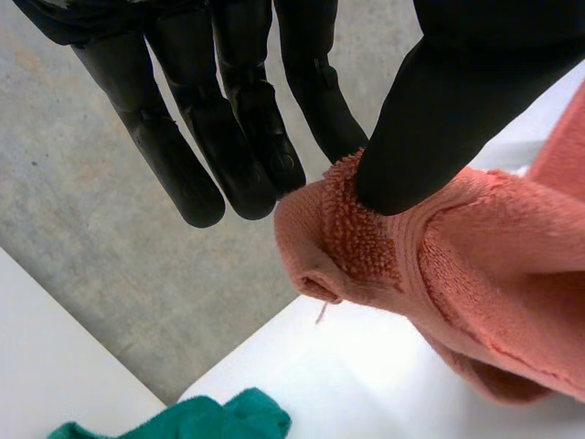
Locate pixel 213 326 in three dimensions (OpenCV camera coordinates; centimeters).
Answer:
(-15.2, 19.7, 68.0)

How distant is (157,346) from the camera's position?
25.89 inches

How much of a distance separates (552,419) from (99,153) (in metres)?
0.663

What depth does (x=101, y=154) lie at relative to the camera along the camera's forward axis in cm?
58.1

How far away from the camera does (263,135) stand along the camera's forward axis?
0.449ft

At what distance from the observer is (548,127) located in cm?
65.7

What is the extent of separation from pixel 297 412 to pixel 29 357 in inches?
14.62

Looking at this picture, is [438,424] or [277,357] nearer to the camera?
[438,424]

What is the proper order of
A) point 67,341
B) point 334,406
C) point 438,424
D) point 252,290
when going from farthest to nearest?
point 252,290 → point 67,341 → point 334,406 → point 438,424

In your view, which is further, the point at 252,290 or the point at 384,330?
the point at 252,290

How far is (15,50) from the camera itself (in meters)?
0.528

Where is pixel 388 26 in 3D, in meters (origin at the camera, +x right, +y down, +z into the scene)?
(0.183, -0.379, 0.689)

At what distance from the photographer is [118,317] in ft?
2.065

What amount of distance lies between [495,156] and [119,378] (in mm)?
798

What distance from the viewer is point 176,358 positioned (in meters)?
0.672

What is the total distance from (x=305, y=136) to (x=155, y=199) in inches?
11.59

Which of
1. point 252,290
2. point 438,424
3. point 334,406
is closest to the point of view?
point 438,424

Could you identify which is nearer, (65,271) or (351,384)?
(351,384)

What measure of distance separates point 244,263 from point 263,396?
256 mm

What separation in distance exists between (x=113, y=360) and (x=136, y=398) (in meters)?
0.076

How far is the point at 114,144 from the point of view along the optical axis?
0.584m

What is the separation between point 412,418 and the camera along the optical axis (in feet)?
1.174

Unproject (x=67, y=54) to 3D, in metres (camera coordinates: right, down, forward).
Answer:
(-0.347, -0.258, 0.546)
